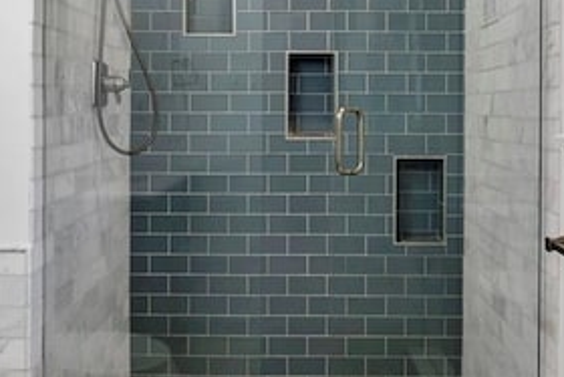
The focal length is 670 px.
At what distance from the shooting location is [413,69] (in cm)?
236

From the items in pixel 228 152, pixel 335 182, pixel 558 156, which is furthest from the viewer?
pixel 335 182

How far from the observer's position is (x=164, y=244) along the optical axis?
2119 millimetres

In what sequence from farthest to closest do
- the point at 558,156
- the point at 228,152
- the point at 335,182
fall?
1. the point at 335,182
2. the point at 228,152
3. the point at 558,156

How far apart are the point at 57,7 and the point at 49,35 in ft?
0.29

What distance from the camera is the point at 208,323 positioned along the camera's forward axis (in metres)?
2.19

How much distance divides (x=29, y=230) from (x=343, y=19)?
4.23 feet

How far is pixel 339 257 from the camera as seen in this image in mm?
2555

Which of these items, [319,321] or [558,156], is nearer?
[558,156]

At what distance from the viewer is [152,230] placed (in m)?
2.12

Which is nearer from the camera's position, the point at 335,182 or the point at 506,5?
the point at 506,5

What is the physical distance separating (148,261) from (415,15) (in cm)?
125

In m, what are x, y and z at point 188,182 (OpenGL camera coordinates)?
(-0.29, 0.02, -2.08)

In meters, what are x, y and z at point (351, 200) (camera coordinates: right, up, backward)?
(0.26, -0.04, -2.51)

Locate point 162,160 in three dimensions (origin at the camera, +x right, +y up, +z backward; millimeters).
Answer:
(-364, 91, -2046)

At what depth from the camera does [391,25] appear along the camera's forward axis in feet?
7.77

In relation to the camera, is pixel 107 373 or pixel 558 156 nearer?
pixel 558 156

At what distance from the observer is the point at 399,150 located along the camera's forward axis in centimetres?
242

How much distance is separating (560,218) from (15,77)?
1.50 meters

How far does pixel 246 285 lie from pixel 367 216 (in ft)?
1.79

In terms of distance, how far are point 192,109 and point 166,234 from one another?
0.40 meters

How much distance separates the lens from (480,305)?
2.27 meters

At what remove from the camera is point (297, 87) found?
2384 millimetres
